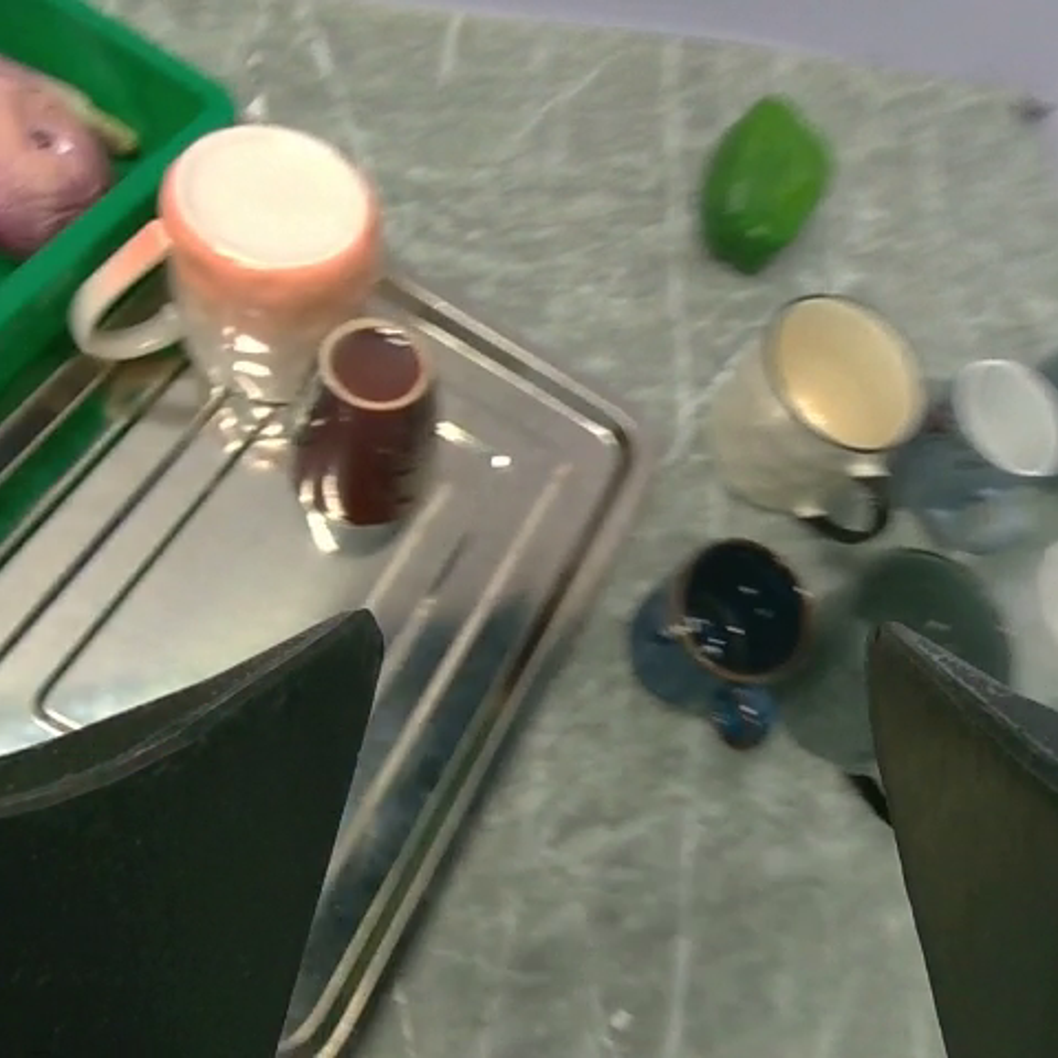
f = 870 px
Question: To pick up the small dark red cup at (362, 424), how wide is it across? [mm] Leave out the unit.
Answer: 52

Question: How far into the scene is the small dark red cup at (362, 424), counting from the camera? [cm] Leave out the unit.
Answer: 33.0

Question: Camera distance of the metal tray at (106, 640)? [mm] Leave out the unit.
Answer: 344

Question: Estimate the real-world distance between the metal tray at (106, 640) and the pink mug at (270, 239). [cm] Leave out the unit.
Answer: 17.3

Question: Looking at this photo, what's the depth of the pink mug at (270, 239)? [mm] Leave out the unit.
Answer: 333

